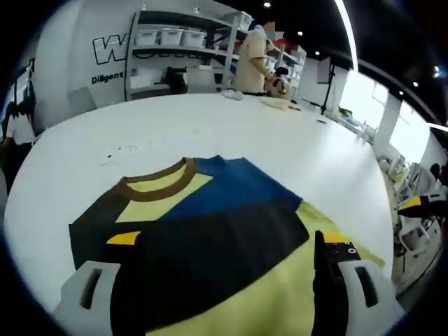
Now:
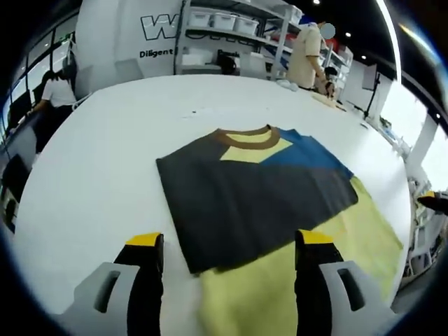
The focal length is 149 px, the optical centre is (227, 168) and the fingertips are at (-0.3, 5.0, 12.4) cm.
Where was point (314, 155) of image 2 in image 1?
[241, 187]
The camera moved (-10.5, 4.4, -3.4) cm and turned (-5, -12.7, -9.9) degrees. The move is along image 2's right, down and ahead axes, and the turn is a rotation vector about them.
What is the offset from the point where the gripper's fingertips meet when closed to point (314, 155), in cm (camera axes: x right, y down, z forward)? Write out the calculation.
Match in image 1: (241, 187)
Lens distortion: too large to triangulate
Depth by eye ~ 26.0 cm
Right of the camera ~ 17.4 cm
Down from the camera ~ -2.5 cm
Offset = (right, down, depth) - fingertips = (17.4, -2.5, 26.0) - (-0.3, 5.0, 12.4) = (17.7, -7.5, 13.6) cm
Between the fingers? no
